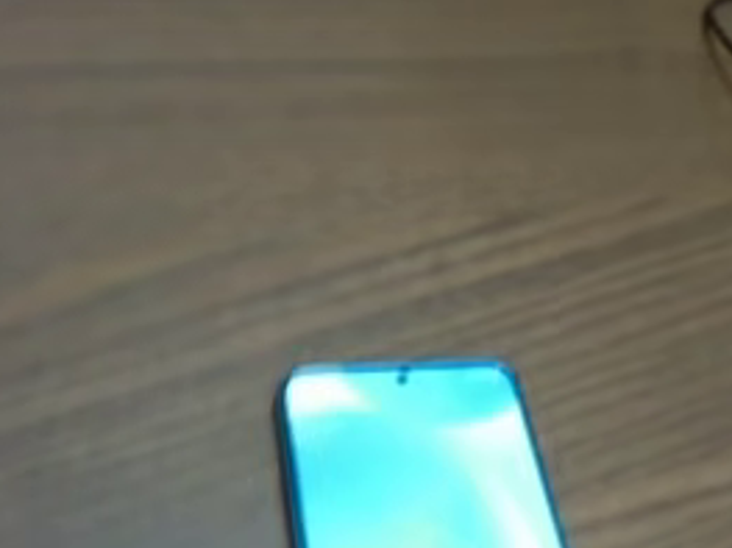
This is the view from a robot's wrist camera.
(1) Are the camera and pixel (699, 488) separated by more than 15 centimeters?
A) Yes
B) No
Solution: A)
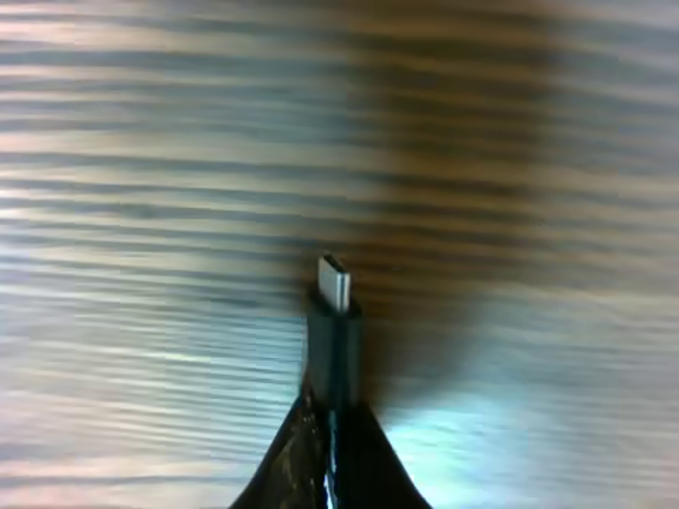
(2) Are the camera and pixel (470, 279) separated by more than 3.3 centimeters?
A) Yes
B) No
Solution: A)
